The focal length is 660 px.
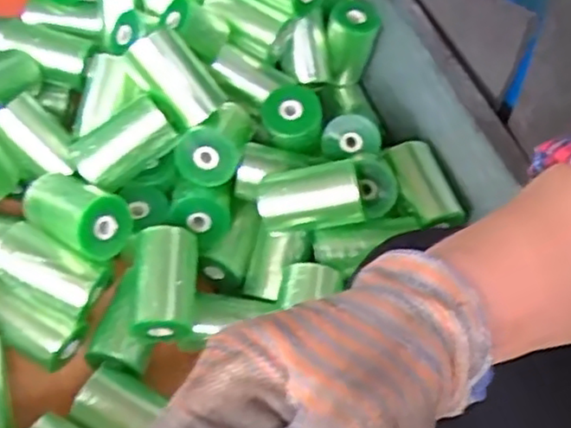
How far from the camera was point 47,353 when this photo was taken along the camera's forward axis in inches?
27.07

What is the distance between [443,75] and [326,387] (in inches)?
25.56

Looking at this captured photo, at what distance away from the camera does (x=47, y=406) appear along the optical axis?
0.688 metres

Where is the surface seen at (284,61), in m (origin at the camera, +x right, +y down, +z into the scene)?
(-0.002, -0.204, 0.879)

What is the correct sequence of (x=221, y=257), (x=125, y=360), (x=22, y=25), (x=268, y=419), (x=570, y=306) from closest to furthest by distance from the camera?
(x=268, y=419) < (x=570, y=306) < (x=125, y=360) < (x=221, y=257) < (x=22, y=25)

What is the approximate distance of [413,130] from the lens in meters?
0.838

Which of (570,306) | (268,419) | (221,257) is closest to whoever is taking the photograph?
(268,419)

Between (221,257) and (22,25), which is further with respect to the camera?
(22,25)

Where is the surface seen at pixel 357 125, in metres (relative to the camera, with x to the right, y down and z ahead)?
(0.087, -0.106, 0.793)

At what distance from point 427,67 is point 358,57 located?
13.4 centimetres

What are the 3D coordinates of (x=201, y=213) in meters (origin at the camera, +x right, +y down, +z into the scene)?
(-0.093, -0.001, 0.729)

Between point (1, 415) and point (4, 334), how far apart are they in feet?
0.284

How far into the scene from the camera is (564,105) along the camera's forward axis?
645 millimetres

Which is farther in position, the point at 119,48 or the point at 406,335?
the point at 119,48

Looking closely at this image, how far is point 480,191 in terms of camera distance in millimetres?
739

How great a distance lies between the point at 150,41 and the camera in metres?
0.665

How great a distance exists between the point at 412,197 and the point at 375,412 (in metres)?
0.598

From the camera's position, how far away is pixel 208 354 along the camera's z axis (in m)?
0.217

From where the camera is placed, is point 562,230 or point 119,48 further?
point 119,48

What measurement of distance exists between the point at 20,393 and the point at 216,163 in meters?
0.310

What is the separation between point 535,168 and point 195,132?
432 millimetres

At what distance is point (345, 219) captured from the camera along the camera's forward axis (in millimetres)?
701

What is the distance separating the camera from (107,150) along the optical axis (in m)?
0.708
